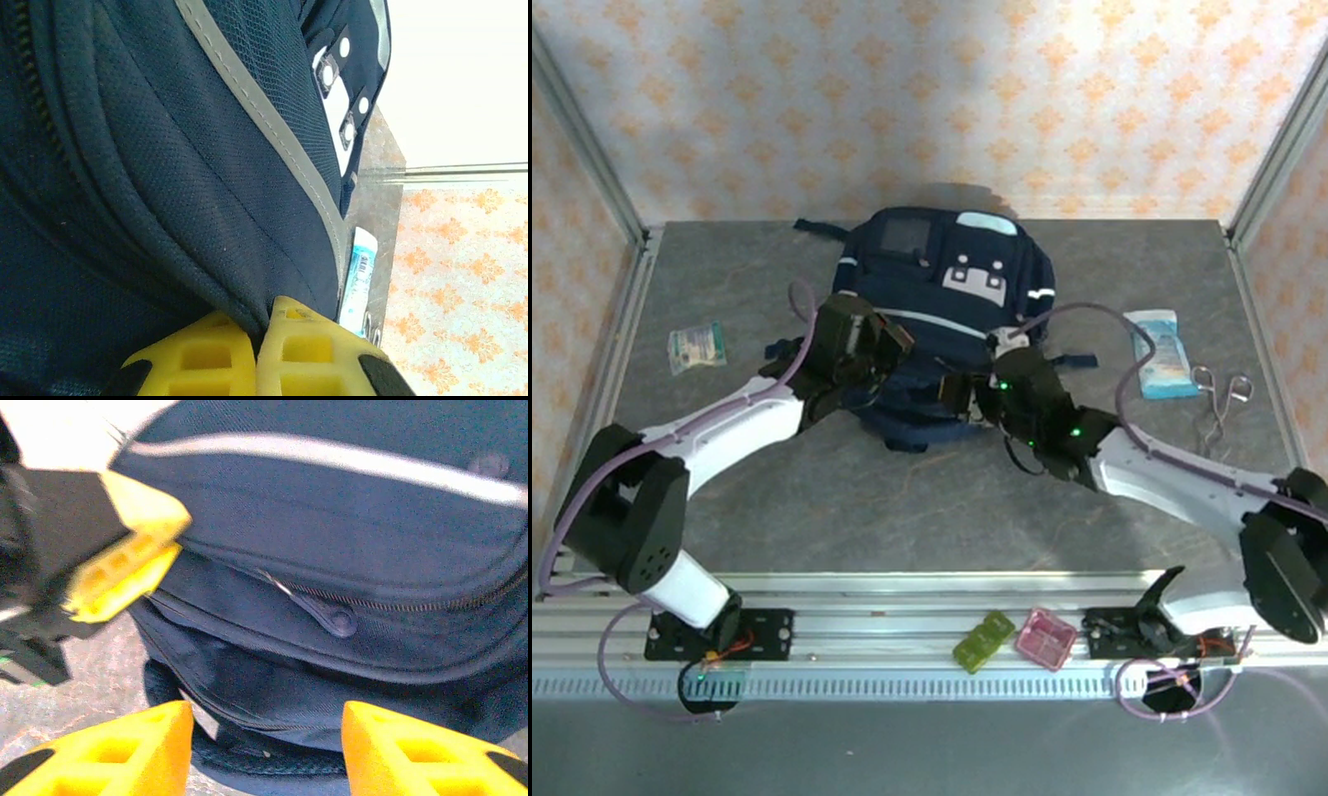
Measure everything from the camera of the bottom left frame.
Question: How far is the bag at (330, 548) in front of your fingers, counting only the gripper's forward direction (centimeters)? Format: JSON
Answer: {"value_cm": 6.7}

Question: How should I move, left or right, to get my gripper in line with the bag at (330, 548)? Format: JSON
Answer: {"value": "right"}

